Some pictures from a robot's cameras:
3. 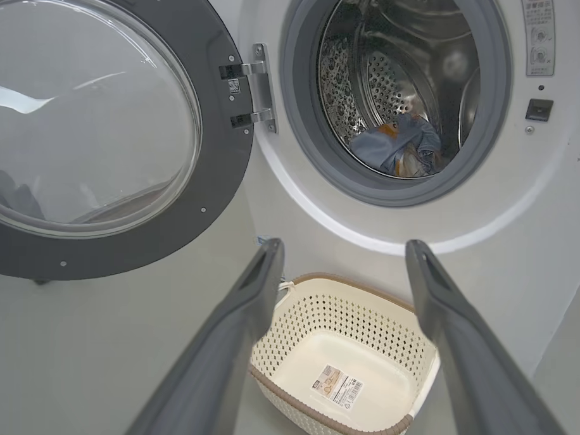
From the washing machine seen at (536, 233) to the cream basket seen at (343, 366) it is 0.403 meters.
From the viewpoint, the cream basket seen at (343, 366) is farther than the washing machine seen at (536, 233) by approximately 0.252 meters.
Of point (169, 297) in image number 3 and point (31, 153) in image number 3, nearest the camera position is point (31, 153) in image number 3.
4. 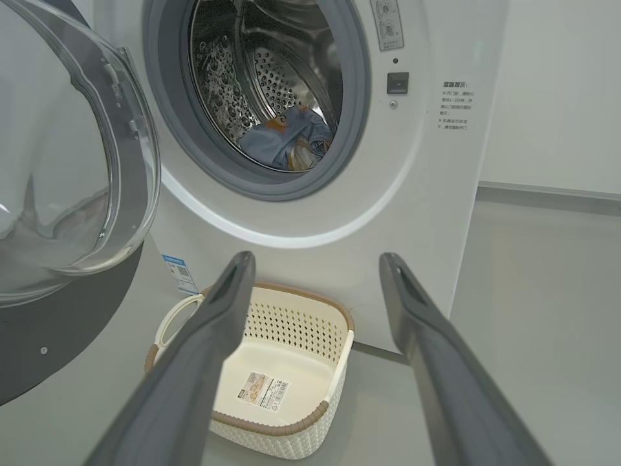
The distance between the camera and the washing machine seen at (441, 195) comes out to 0.362 meters.
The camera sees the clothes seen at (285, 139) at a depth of 0.530 meters.
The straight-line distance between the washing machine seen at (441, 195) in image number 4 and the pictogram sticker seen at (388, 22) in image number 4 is 0.185 meters.
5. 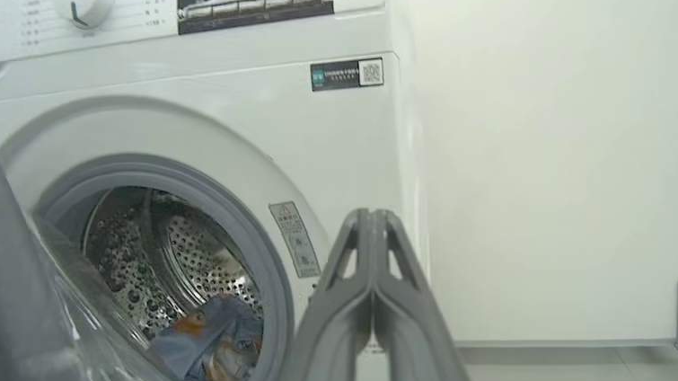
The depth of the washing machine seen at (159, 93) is 0.369 meters.
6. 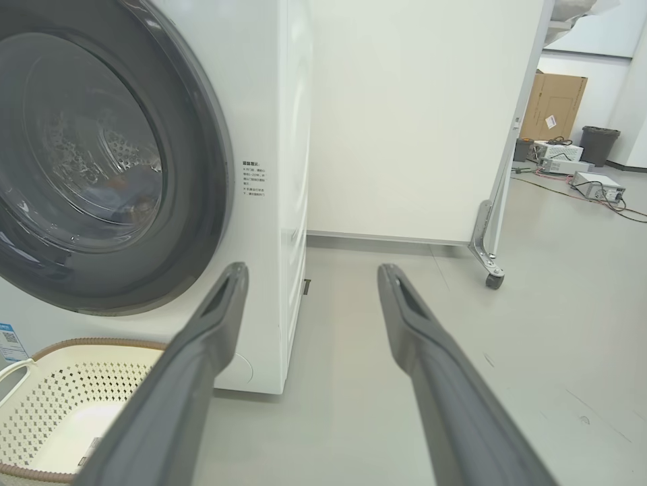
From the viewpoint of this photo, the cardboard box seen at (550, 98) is 2.477 meters away.
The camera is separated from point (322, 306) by 0.899 meters.
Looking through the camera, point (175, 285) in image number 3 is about 0.840 meters away.
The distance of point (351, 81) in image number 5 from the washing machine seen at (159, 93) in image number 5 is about 0.160 meters.
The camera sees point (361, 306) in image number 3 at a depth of 0.558 meters.
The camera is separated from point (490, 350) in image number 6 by 0.803 meters.
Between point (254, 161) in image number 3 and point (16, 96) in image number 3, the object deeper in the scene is point (254, 161) in image number 3.
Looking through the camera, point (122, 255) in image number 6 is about 0.444 meters away.
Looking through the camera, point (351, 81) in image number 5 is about 0.345 meters away.
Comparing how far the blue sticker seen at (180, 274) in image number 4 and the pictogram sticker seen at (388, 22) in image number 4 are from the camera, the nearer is the pictogram sticker.
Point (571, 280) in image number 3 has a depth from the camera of 0.314 meters.
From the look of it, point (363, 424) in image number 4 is 0.491 meters from the camera.
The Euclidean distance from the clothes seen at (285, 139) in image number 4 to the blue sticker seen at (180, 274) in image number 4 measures 0.372 meters.
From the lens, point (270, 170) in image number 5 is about 0.412 meters away.
